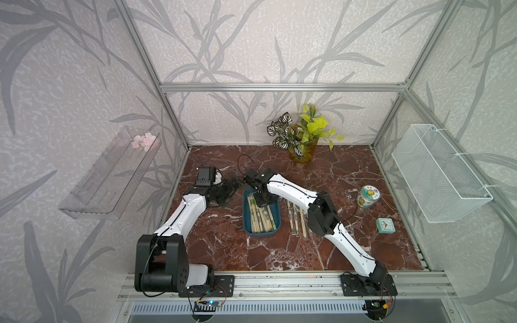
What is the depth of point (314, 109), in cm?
102.8
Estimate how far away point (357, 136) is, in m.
1.235
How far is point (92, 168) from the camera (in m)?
0.617
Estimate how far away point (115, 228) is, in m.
0.722
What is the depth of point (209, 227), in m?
0.903
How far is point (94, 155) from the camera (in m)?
0.638
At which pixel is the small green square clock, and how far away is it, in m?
(384, 225), 0.882 m
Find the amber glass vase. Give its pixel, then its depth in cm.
(307, 150), 118.4 cm
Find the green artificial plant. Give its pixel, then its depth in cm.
(303, 136), 96.9 cm
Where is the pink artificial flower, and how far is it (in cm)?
(149, 142), 77.0 cm
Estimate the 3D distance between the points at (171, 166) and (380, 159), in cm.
124.0
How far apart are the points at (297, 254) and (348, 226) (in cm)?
26.7
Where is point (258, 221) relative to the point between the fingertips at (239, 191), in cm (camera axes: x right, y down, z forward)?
8.2, 14.2, 3.1
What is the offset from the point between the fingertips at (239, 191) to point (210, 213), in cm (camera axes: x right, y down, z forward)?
-14.7, 11.5, 6.9
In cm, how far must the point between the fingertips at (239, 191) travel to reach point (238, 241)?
21.7
